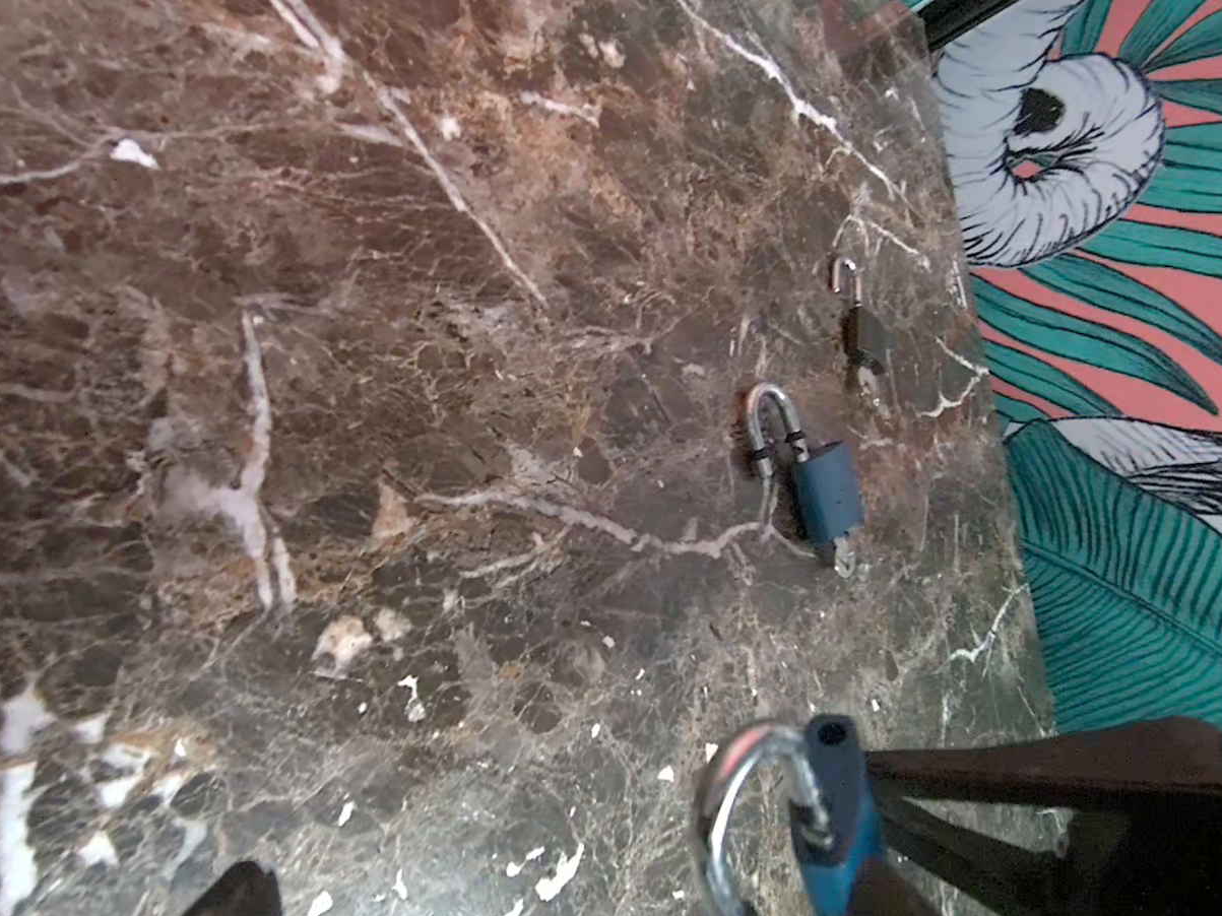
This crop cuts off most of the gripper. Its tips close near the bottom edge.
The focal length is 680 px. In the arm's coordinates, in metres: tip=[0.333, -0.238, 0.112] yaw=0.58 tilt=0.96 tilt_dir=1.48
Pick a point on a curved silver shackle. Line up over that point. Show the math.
Curved silver shackle: at (766, 741)
Spot straight below the gripper: (280, 808)
Offset right in the picture ≈ 0.041 m
Offset up in the picture ≈ 0.017 m
Picture right, in the arm's axes = (cos(yaw), sin(yaw)) = (cos(0.58), sin(0.58)) = (0.836, 0.548)
Picture up, in the arm's axes = (-sin(yaw), cos(yaw)) = (-0.548, 0.836)
Move = offset right × picture right + offset up × picture up = 0.041 × (0.836, 0.548) + 0.017 × (-0.548, 0.836) = (0.025, 0.037) m
Goal = tip + move = (0.333, -0.238) + (0.025, 0.037) = (0.358, -0.201) m
Distance to move = √(0.025² + 0.037²) = 0.045 m
Lined up already (within 0.02 m)? 0.045 ≥ 0.02, so no
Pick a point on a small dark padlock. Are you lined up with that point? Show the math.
Small dark padlock: at (867, 339)
Spot straight below the gripper: (280, 808)
Offset right in the picture ≈ 0.325 m
Offset up in the picture ≈ 0.215 m
Picture right, in the arm's axes = (cos(yaw), sin(yaw)) = (cos(0.58), sin(0.58)) = (0.836, 0.548)
Picture up, in the arm's axes = (-sin(yaw), cos(yaw)) = (-0.548, 0.836)
Move = offset right × picture right + offset up × picture up = 0.325 × (0.836, 0.548) + 0.215 × (-0.548, 0.836) = (0.154, 0.358) m
Goal = tip + move = (0.333, -0.238) + (0.154, 0.358) = (0.487, 0.120) m
Distance to move = √(0.154² + 0.358²) = 0.390 m
Lined up (within 0.02 m)? 0.390 ≥ 0.02, so no
